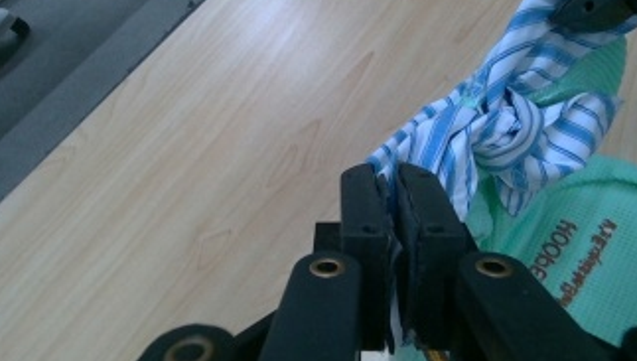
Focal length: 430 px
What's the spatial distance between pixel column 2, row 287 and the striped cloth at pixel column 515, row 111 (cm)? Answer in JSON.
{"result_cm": 35.0}

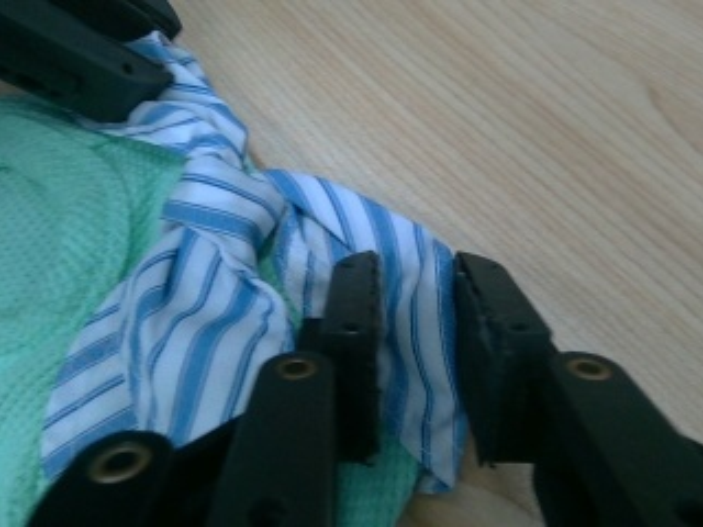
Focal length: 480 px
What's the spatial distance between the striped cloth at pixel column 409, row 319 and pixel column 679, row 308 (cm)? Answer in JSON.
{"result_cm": 6.7}

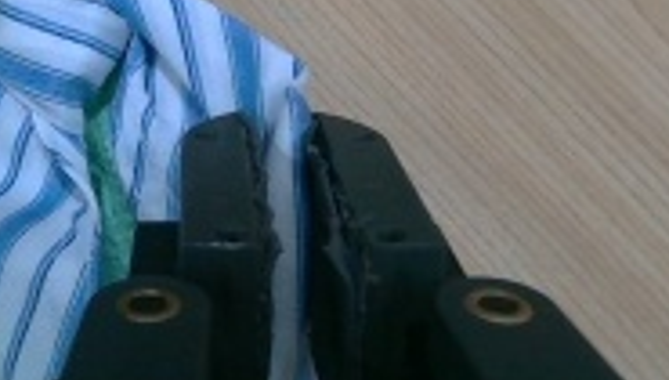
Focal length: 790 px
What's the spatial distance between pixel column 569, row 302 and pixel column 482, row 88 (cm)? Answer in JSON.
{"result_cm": 4.8}

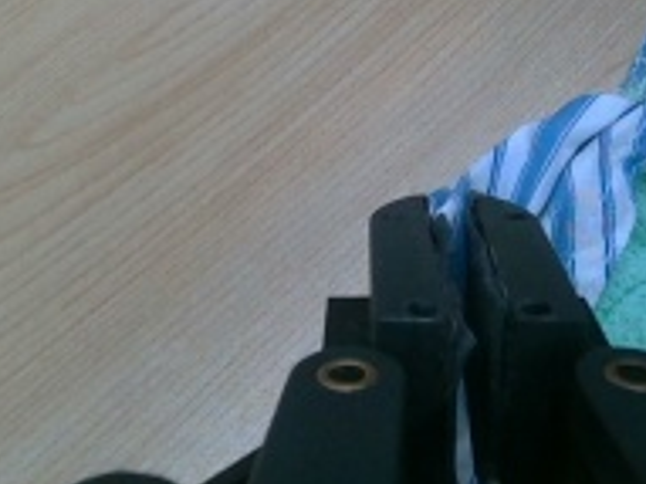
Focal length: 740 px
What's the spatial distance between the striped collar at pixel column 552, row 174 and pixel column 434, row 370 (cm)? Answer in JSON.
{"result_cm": 4.0}

